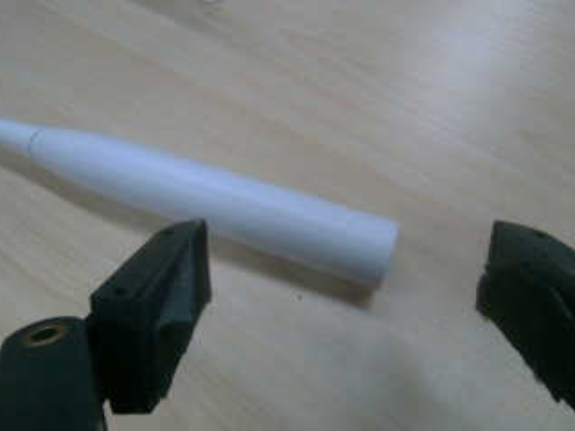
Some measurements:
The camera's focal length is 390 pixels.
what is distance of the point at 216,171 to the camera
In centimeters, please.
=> 15.7
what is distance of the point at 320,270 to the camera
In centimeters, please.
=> 15.3
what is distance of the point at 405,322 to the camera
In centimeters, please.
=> 14.2
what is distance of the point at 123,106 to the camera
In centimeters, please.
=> 20.1
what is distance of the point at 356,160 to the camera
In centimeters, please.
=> 18.0
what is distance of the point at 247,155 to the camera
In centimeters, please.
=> 18.3
